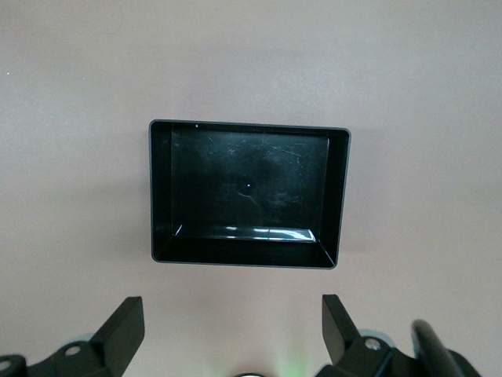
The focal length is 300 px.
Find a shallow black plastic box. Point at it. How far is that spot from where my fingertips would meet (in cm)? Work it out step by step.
Where the fingertips would meet: at (233, 300), depth ≈ 16.4 cm
Shallow black plastic box: at (246, 194), depth ≈ 59.9 cm
Forward = object depth - fingertip depth = 59.9 - 16.4 = 43.5 cm
Right of the fingertips ≈ -0.2 cm
Down from the fingertips ≈ -5.1 cm
Total distance = √(forward² + right² + down²) = √(43.5² + (-0.2)² + (-5.1)²) = 43.8 cm
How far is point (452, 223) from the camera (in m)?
0.609
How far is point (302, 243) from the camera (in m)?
0.609
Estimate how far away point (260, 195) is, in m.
0.599
